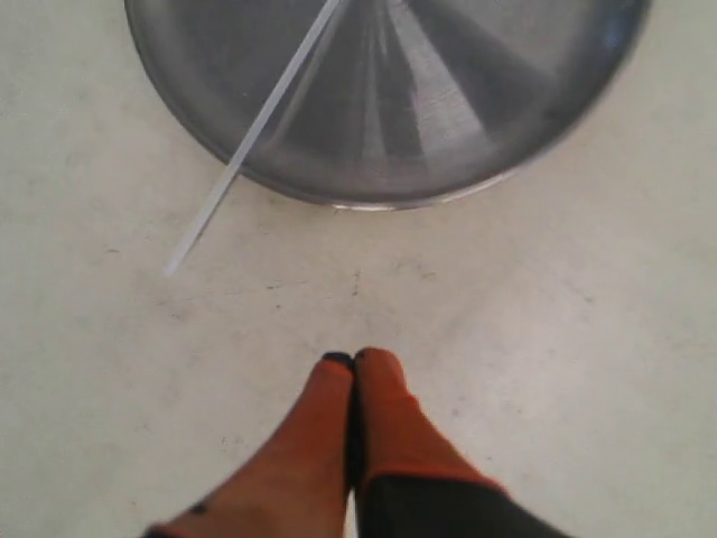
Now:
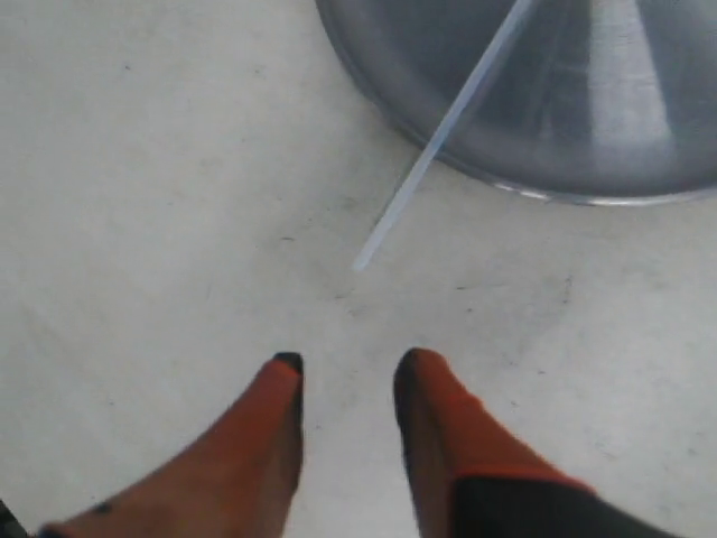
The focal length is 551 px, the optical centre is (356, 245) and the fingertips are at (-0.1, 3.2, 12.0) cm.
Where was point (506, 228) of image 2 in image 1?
[308, 233]
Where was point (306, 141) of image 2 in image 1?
[128, 160]
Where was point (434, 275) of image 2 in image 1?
[246, 277]
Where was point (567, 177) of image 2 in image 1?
[352, 187]
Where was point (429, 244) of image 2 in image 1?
[242, 251]
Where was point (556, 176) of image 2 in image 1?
[343, 187]
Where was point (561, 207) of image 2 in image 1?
[351, 213]
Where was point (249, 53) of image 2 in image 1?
[73, 79]
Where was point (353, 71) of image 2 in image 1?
[165, 96]
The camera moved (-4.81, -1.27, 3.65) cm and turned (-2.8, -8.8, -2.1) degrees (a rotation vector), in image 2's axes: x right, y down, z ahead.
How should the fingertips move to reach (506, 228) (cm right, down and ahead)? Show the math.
In image 1: (308, 233)
Lens distortion: small
Without the rotation = (308, 233) rotated by (2.8, 8.8, 2.1) degrees = (394, 206)
Parallax in x = 394 − 506 = -112 px
Pixels from centre = 394 − 356 = 38 px
Depth = (focal length × move right − pixels from centre × move ahead) ÷ parallax = (551 × (-4.81) − 38 × 3.65) ÷ (-112) = (-2650.31 − 138.7) ÷ (-112) = -2789.01 ÷ (-112) = 24.9 cm
Right of the camera = (x − centre x) × depth ÷ focal length = (506 − 356) × 24.9 ÷ 551 = 6.8 cm
Down from the camera = (y − centre y) × depth ÷ focal length = (228 − 245) × 24.9 ÷ 551 = -0.8 cm
From the fingertips = (right, down, depth) − fingertips = (6.8, -0.8, 24.9) − (-0.1, 3.2, 12.0) = (6.9, -4.0, 12.9) cm
Between the fingers? no
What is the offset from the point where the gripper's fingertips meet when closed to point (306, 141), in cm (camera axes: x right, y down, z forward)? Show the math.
In image 1: (128, 160)
Lens distortion: small
Without the rotation = (128, 160) rotated by (2.8, 8.8, 2.1) degrees = (224, 131)
Parallax in x = 224 − 306 = -82 px
Pixels from centre = 224 − 356 = -132 px
Depth = (focal length × move right − pixels from centre × move ahead) ÷ parallax = (551 × (-4.81) − (-132) × 3.65) ÷ (-82) = (-2650.31 − (-481.8)) ÷ (-82) = -2168.51 ÷ (-82) = 26.4 cm
Right of the camera = (x − centre x) × depth ÷ focal length = (306 − 356) × 26.4 ÷ 551 = -2.4 cm
Down from the camera = (y − centre y) × depth ÷ focal length = (141 − 245) × 26.4 ÷ 551 = -5.0 cm
From the fingertips = (right, down, depth) − fingertips = (-2.4, -5.0, 26.4) − (-0.1, 3.2, 12.0) = (-2.3, -8.2, 14.4) cm
Between the fingers? no
